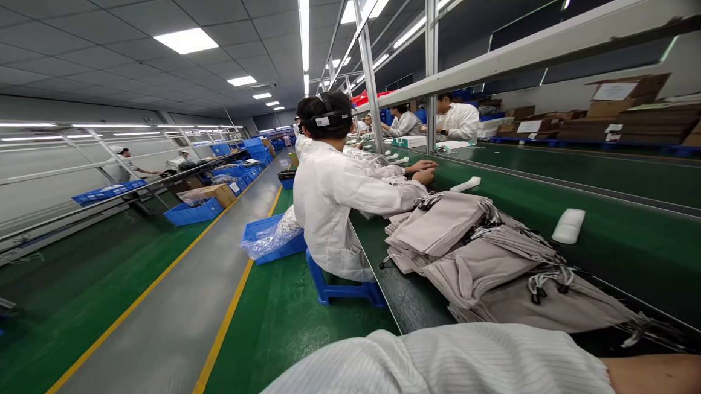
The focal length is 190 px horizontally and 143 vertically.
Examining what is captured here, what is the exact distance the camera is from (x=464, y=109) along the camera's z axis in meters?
1.691

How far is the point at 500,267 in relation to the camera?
12.73 inches

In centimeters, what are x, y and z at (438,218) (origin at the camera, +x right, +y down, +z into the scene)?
(18.9, 6.3, 43.1)

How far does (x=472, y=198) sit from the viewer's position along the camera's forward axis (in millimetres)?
387

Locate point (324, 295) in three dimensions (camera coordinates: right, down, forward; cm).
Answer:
(-14.7, 72.7, 104.2)

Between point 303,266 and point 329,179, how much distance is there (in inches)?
47.44

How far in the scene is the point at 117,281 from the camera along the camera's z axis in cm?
162.6

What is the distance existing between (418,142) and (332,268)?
1.424 metres

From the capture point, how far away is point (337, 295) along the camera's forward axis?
1040 mm

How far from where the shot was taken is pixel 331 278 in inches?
49.52

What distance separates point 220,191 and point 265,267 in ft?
7.853

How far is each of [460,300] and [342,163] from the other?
0.463 m

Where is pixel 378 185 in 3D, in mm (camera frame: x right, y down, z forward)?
(83, -49, 601)

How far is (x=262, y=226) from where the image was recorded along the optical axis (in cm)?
176.4

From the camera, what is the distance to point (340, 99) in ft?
1.918

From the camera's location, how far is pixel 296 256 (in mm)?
1557

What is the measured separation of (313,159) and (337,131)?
0.169 meters

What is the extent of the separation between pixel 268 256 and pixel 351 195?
130.5cm
